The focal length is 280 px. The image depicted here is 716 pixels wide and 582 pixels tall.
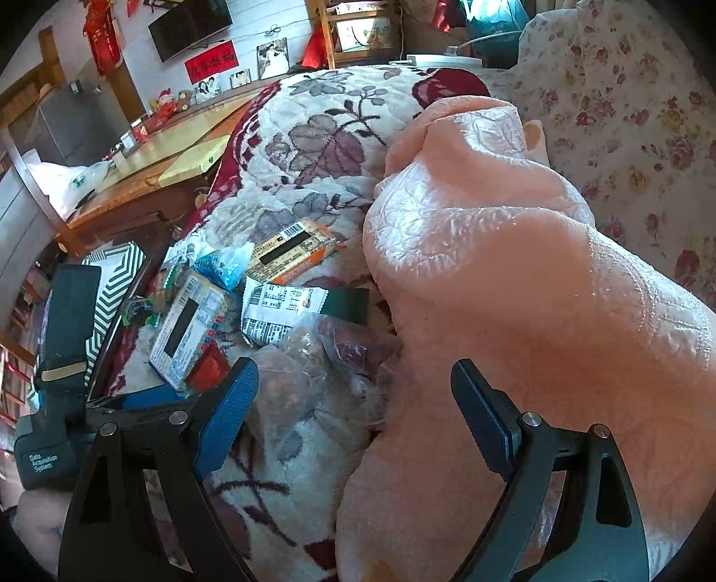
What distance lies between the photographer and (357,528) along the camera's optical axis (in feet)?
0.431

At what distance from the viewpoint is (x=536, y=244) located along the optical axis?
93 millimetres

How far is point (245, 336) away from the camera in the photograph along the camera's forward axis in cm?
21.7

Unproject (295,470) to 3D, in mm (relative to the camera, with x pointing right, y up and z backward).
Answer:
(-44, -133, -172)

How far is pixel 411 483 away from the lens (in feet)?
0.456

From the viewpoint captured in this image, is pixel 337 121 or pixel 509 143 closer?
pixel 509 143

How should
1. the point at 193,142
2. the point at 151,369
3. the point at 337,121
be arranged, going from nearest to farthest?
the point at 151,369, the point at 337,121, the point at 193,142

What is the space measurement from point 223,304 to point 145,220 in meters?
0.760

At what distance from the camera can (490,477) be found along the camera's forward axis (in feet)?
0.375

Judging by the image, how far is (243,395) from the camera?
0.095 meters

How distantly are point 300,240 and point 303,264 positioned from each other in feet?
0.093

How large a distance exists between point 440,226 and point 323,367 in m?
0.134

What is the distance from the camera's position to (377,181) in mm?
387

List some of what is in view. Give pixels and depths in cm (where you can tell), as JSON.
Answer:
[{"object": "clear bag", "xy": [295, 371]}, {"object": "peach blanket", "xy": [514, 278], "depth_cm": 10.2}, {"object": "wooden table", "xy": [165, 163], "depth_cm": 57.7}]

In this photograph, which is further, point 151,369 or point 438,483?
point 151,369

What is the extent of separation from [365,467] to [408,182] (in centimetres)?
24.2

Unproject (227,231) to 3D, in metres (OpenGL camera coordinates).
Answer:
(-0.172, 0.083, -0.337)

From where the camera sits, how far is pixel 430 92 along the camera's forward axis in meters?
0.361
